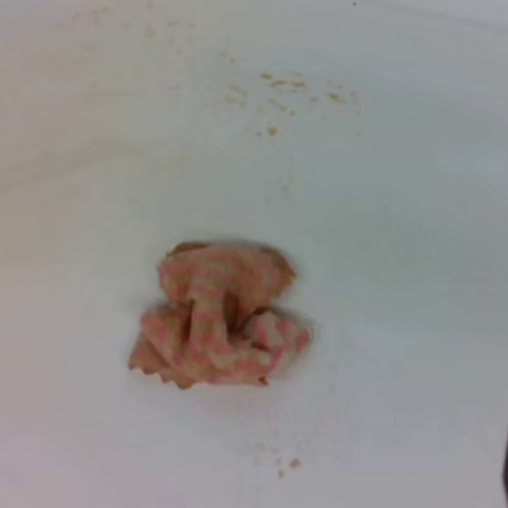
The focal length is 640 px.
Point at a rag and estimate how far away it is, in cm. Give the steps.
Pixel: (219, 315)
Edges: (143, 314), (287, 314)
Size in pixels = 287 - 143 = 144 px
Actual size ≈ 8.5 cm
Distance from the camera = focal length * actual size / size in pixels = 640 * 8.5 / 144 = 37.8 cm
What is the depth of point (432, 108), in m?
0.490
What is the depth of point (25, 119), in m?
0.450
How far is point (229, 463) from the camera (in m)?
0.346
